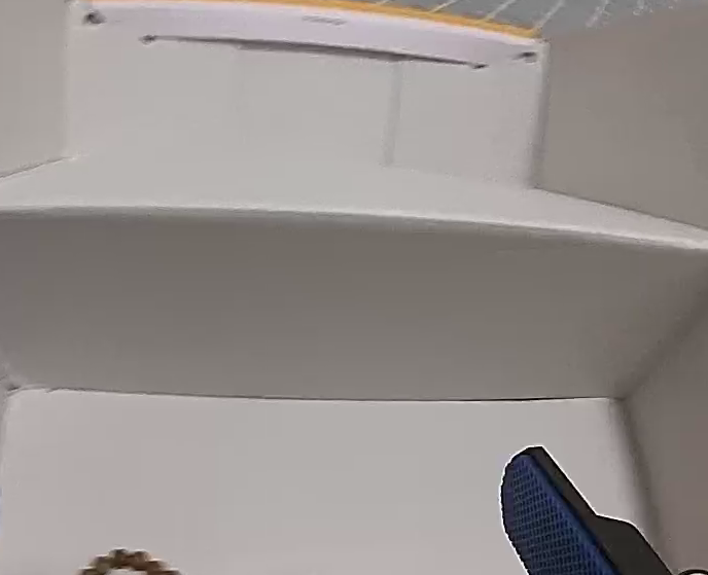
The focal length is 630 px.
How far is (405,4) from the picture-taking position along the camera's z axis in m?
0.653

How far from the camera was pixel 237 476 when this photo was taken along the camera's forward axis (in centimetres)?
26.5

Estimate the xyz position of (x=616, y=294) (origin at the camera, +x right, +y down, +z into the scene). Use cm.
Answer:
(11.4, 0.3, 25.6)

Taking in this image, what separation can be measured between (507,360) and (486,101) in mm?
224

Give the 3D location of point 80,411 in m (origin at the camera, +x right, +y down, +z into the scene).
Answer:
(-0.124, 0.058, 0.267)

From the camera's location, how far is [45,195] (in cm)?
18.8

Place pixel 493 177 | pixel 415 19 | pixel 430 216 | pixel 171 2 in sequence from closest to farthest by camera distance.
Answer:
1. pixel 430 216
2. pixel 171 2
3. pixel 415 19
4. pixel 493 177

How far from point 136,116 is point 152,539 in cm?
27.3

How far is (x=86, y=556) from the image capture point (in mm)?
226

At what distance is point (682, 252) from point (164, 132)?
12.49 inches

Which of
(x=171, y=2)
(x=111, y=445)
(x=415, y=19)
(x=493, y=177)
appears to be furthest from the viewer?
(x=493, y=177)

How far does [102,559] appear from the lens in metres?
0.225

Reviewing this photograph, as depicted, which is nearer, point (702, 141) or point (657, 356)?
point (702, 141)

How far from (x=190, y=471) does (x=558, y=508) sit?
8.01 inches

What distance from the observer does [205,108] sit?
15.66 inches

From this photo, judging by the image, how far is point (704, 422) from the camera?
0.854 ft

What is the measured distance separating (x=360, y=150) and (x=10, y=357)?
0.880 feet

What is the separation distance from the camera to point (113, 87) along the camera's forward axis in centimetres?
38.1

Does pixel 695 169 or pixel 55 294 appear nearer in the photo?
pixel 55 294

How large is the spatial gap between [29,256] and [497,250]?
16.8 cm

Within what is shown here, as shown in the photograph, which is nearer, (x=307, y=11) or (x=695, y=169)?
(x=695, y=169)

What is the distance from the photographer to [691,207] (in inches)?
11.11

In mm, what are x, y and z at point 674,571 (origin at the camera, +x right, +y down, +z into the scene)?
(163, 136, 261)
